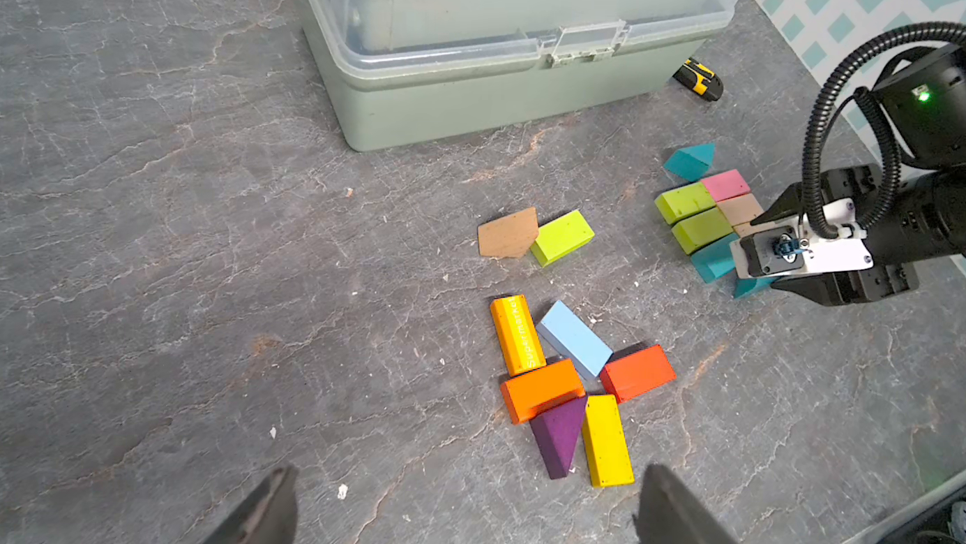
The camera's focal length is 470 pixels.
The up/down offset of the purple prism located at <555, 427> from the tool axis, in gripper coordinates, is 17.7cm down.
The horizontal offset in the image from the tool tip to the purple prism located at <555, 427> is 6.4cm to the right.
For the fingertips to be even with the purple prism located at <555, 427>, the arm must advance 18.0cm.
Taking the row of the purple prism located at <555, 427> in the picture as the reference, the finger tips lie below it.
